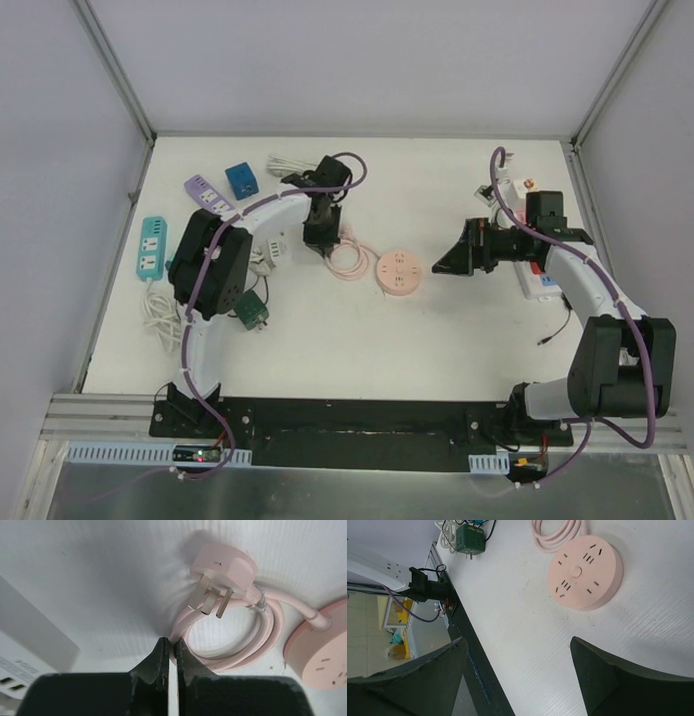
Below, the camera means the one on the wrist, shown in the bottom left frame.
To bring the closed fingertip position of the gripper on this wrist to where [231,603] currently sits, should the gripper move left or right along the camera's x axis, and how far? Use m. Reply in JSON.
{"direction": "right", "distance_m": 0.042}

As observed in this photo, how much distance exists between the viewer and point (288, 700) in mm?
30

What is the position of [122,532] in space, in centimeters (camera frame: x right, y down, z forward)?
(-3.1, -5.1, 10.3)

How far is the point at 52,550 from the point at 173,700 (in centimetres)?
19.3

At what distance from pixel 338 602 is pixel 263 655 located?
77 mm

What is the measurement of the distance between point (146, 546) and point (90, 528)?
0.032 meters

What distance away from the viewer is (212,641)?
0.160m

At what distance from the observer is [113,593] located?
4.93 inches

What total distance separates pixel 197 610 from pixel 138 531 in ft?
0.212

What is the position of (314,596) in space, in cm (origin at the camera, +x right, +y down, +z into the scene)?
(11.5, -2.0, 14.6)

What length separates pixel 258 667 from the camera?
0.635ft

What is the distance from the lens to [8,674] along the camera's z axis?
12.0cm

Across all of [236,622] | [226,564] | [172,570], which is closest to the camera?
[226,564]

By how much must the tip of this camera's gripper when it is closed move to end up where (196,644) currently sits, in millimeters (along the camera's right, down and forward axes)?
(20, 3, 11)

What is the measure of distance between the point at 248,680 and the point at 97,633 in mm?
136

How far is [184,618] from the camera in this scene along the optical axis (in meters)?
0.133

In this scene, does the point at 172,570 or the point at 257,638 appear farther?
the point at 257,638

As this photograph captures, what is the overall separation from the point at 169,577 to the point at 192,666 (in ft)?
0.213

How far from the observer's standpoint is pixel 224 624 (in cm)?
15.1

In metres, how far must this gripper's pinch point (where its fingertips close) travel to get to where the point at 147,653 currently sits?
0.032

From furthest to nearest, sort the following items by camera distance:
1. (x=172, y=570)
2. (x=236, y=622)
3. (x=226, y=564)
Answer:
(x=236, y=622), (x=172, y=570), (x=226, y=564)

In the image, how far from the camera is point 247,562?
10.3cm

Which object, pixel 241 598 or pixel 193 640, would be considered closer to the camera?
pixel 241 598

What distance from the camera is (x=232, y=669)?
0.174m

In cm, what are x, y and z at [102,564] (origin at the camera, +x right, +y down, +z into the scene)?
(-4.7, -3.5, 11.3)

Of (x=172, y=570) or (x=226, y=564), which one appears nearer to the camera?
(x=226, y=564)

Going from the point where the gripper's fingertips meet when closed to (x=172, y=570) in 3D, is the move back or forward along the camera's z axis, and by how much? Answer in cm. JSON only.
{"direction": "back", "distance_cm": 2.9}
